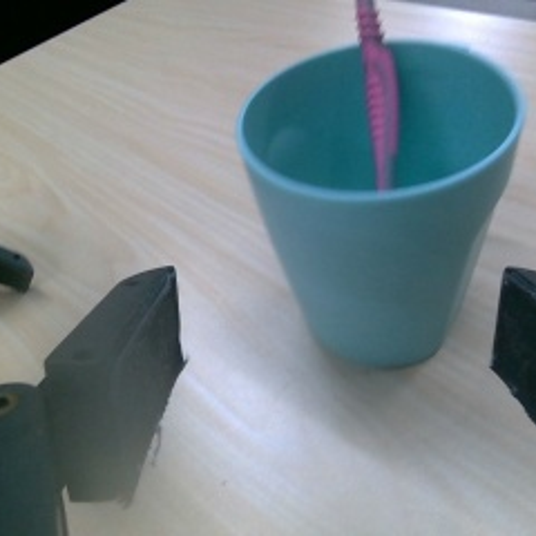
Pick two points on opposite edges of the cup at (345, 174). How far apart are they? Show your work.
Real size ≈ 8.3 cm
Edge pixels: (240, 125), (483, 238)
Size in pixels = √((483 − 240)² + (238 − 125)²) = 268 px
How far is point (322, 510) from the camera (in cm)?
16.9
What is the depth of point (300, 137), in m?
0.188
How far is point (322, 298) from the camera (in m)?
0.169
